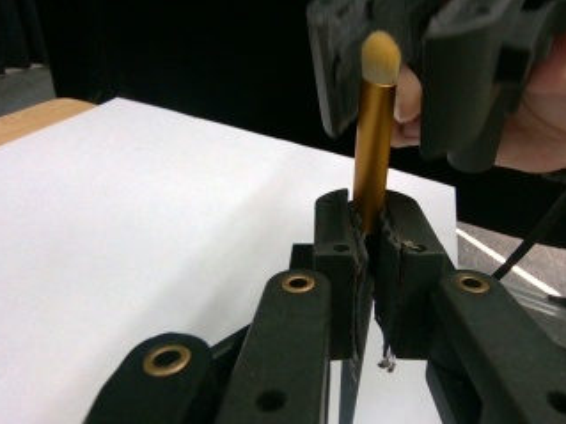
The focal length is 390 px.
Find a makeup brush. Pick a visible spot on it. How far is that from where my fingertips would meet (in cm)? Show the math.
Where the fingertips would meet: pixel (359, 237), depth ≈ 11.4 cm
Makeup brush: pixel (380, 55), depth ≈ 7.6 cm
Forward = object depth − fingertip depth = 7.6 − 11.4 = -3.8 cm
Right of the fingertips ≈ 0.1 cm
Down from the fingertips ≈ -3.8 cm
Distance = √(forward² + right² + down²) = √((-3.8)² + 0.1² + (-3.8)²) = 5.4 cm
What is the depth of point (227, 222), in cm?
37.4
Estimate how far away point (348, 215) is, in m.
0.10
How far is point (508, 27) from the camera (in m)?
0.08
